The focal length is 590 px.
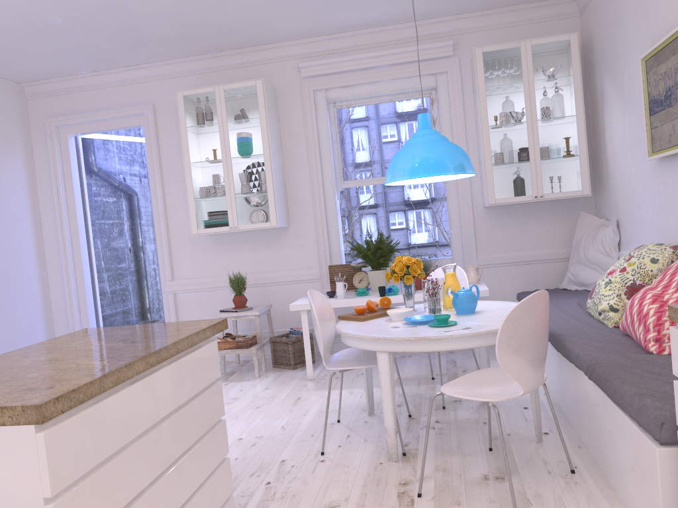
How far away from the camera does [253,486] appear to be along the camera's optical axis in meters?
2.76

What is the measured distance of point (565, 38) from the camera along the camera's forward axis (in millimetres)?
4694

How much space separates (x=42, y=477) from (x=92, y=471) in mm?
192

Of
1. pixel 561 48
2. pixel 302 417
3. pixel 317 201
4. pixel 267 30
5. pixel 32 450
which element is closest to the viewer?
pixel 32 450

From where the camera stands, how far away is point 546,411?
11.1ft

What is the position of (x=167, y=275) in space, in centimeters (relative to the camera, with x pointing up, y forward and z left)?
(-21, 579, 169)

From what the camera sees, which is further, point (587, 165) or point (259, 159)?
point (259, 159)

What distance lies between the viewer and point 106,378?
1558mm

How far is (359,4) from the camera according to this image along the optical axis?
467 centimetres

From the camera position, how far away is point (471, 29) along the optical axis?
5180mm

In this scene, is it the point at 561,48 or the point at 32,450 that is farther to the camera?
the point at 561,48

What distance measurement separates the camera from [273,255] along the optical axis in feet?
18.4

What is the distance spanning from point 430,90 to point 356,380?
273 cm

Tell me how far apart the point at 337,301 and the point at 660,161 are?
2.36 meters

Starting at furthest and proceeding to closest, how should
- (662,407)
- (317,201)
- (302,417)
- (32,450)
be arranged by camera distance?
(317,201), (302,417), (662,407), (32,450)

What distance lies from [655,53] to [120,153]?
5.33 metres

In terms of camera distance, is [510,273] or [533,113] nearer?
[533,113]

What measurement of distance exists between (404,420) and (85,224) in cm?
425

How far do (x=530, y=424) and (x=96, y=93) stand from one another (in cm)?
501

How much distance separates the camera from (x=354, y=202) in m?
8.82

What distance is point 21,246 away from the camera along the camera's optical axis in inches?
224

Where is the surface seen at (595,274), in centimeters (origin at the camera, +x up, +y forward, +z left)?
(-16, 463, -202)

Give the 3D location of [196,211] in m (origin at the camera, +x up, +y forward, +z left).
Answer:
(0.39, 5.30, 1.28)
